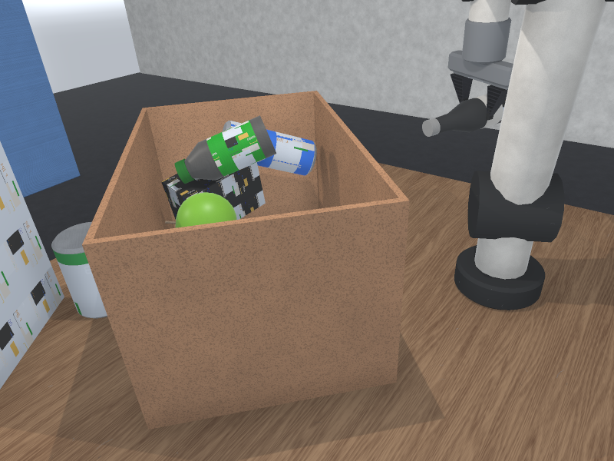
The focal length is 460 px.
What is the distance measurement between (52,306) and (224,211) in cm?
33.7

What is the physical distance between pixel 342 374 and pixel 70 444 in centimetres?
27.6

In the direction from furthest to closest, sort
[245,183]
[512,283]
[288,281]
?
[245,183]
[512,283]
[288,281]

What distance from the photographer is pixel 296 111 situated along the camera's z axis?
706mm

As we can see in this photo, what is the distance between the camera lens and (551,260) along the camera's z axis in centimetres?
66.7

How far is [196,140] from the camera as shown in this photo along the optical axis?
700 millimetres

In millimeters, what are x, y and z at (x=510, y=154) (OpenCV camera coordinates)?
(219, -82, 495)

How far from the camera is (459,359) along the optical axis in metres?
0.516

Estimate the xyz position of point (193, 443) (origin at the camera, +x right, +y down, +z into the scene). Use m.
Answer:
(-0.110, 0.206, 0.443)

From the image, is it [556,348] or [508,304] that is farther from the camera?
[508,304]

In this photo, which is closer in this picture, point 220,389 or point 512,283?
point 220,389

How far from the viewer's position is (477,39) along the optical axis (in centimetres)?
77.3

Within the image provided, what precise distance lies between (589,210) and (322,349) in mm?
595

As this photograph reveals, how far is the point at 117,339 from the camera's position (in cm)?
39.6

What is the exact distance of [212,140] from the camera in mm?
580

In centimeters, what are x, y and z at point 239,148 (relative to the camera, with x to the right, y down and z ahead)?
(-8.4, -10.2, 57.5)

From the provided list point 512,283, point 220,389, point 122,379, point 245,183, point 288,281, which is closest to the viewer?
point 288,281

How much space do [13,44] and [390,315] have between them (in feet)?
8.698

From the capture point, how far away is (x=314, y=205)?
0.795 m

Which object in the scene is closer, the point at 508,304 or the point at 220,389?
the point at 220,389

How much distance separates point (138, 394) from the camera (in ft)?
1.421

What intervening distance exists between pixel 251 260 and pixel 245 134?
0.799 ft

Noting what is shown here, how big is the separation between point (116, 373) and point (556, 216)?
1.743ft
